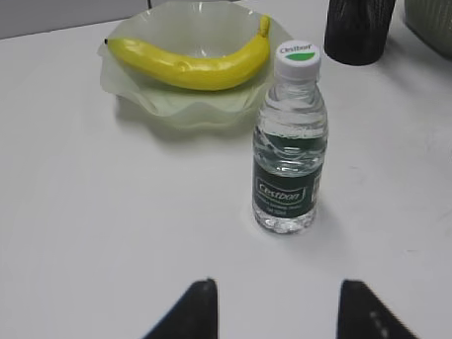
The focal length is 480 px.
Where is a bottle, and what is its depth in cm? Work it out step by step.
Pixel: (289, 144)
Edge pixels: (253, 136), (327, 136)
Size in pixels = 327 − 253 = 74 px
Actual size ≈ 5.6 cm
Depth = focal length × actual size ÷ size in pixels = 480 × 5.6 ÷ 74 = 36.3 cm
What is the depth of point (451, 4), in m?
0.57
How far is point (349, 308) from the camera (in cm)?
10.2
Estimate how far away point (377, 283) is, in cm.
40.3
